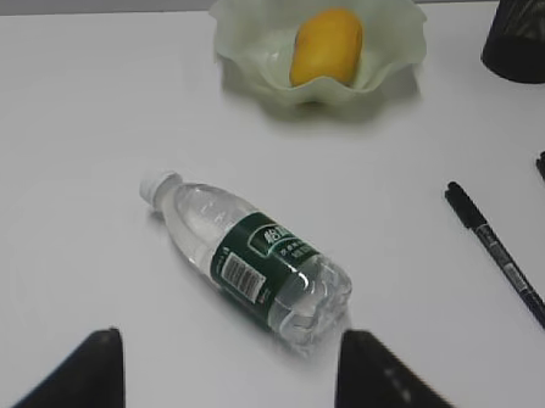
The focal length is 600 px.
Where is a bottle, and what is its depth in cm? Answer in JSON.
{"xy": [246, 253], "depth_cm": 38.6}
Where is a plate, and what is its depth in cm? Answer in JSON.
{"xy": [242, 16], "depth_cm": 62.0}
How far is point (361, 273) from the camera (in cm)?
43.8
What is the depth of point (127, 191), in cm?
49.8
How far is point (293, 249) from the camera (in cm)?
38.3
